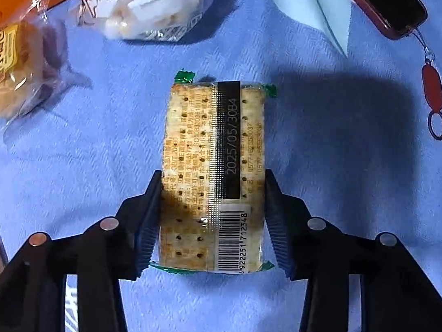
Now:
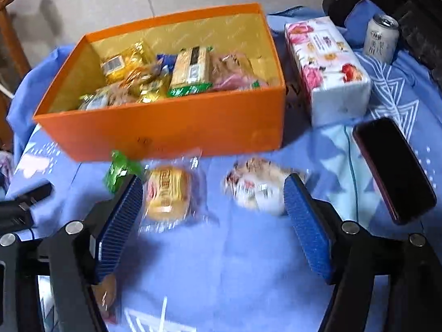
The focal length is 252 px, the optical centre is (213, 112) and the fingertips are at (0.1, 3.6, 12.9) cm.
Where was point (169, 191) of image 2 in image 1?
[2, 58]
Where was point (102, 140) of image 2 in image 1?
out of view
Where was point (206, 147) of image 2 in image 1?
out of view
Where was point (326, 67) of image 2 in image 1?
out of view
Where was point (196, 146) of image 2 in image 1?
out of view
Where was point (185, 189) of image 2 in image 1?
[24, 45]
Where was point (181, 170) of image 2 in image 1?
[19, 23]
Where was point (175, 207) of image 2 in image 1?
[15, 80]
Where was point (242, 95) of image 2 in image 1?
out of view
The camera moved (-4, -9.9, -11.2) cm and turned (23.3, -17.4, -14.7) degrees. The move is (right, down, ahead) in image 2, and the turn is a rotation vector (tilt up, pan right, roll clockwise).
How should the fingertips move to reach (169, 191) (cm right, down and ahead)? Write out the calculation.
Match in image 1: (2, 58)
Lens distortion: too large to triangulate
Depth by eye ≈ 28.0 cm
Right of the camera ≈ -5.2 cm
Down from the camera ≈ 9.2 cm
Offset = (right, down, depth) - fingertips = (-5.2, 9.2, 28.0) - (0.1, 3.6, 12.9) = (-5.3, 5.6, 15.1) cm
Between the fingers? no
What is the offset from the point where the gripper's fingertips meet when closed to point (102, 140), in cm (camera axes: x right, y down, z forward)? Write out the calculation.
Match in image 1: out of view, so can't triangulate
Depth by eye ≈ 31.8 cm
Right of the camera ≈ -15.2 cm
Down from the camera ≈ 3.8 cm
Offset = (right, down, depth) - fingertips = (-15.2, 3.8, 31.8) - (0.1, 3.6, 12.9) = (-15.3, 0.2, 18.9) cm
Between the fingers? no
